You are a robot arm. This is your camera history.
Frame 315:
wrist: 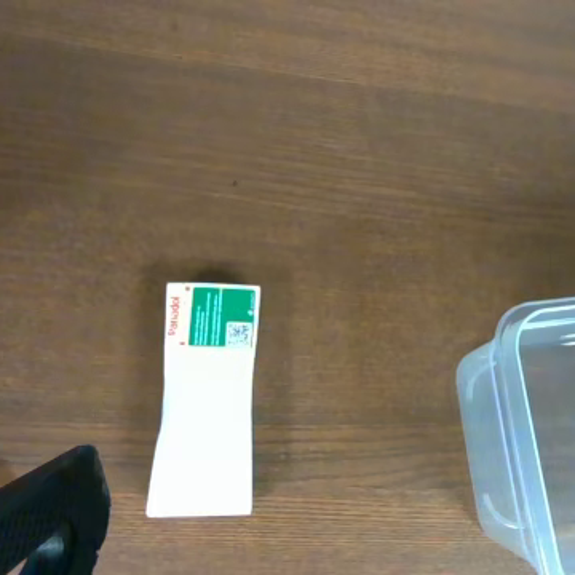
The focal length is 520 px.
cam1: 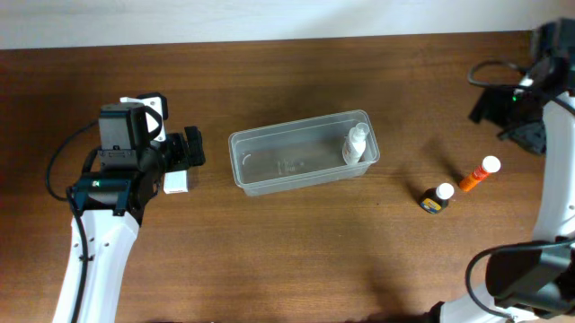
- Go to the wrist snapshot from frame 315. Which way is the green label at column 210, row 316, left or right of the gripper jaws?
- left
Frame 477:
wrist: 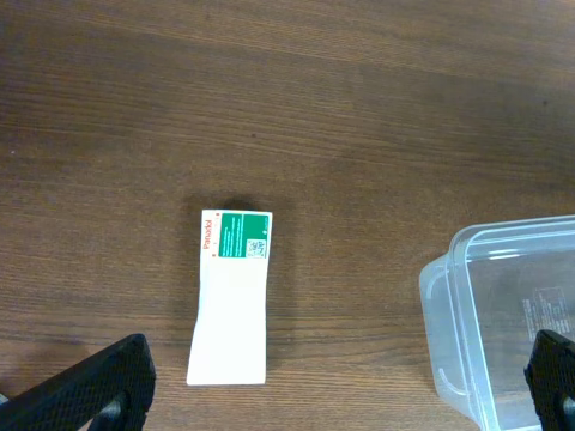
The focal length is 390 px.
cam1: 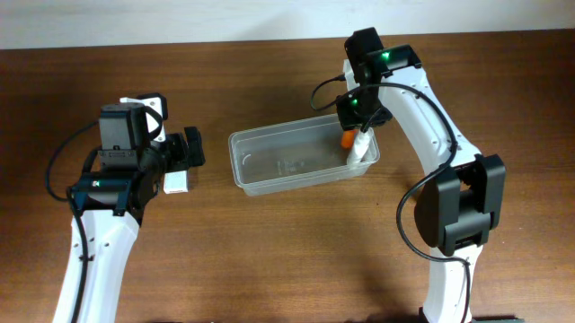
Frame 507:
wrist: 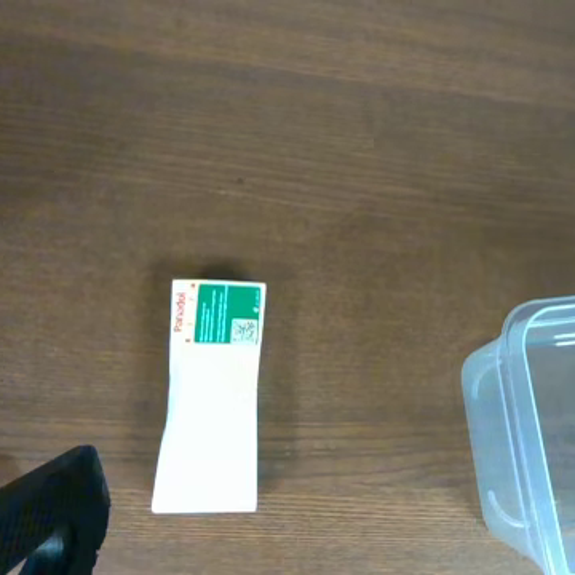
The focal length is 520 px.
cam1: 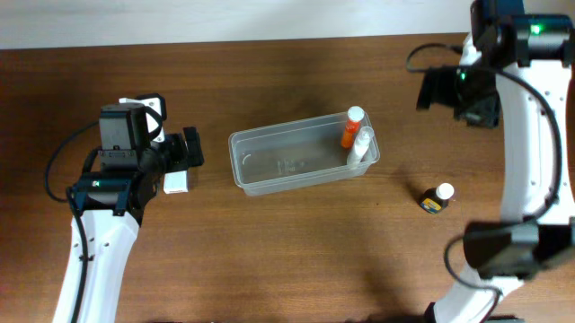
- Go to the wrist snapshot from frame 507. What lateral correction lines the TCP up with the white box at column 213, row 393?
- left by 7.7 cm
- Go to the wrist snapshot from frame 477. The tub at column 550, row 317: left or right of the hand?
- right
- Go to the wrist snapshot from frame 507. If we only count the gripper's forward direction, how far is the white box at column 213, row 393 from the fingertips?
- 14.9 cm
